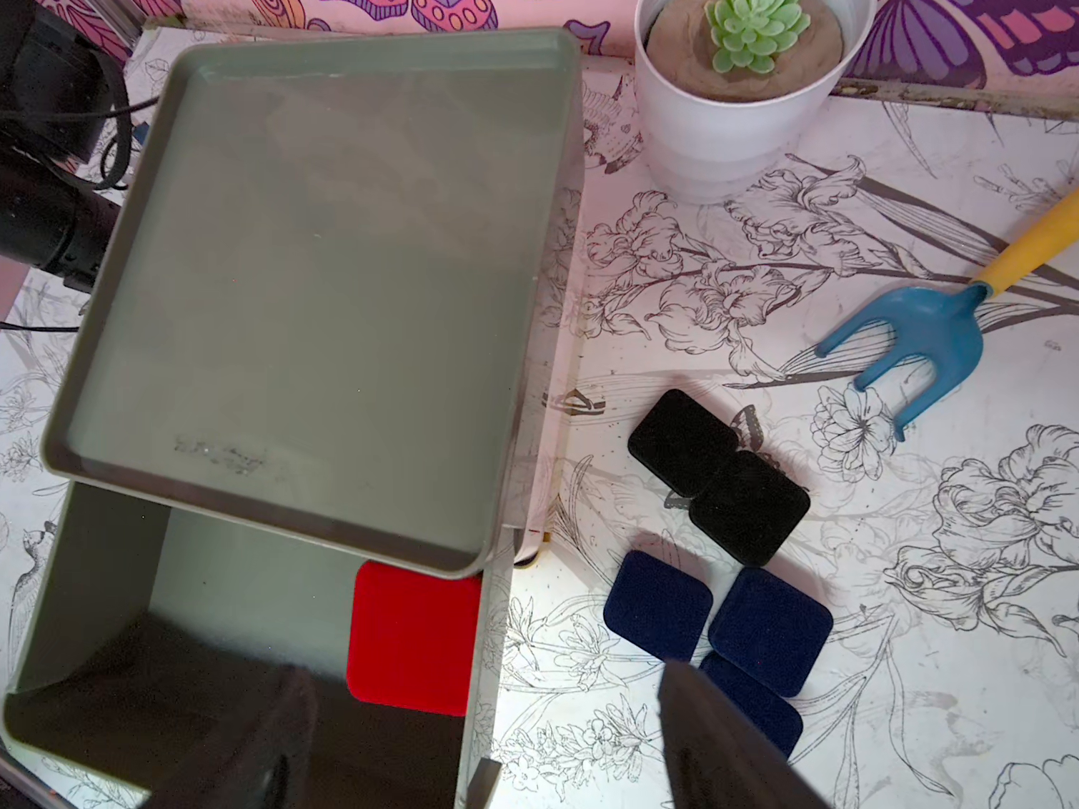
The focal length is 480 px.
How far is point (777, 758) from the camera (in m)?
0.071
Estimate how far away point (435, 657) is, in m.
0.191
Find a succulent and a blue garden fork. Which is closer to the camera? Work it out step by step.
Succulent: pixel (754, 28), depth ≈ 27.6 cm
Blue garden fork: pixel (931, 319), depth ≈ 32.2 cm
Depths: 27.6 < 32.2
Closer to the camera: succulent
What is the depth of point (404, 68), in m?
0.210
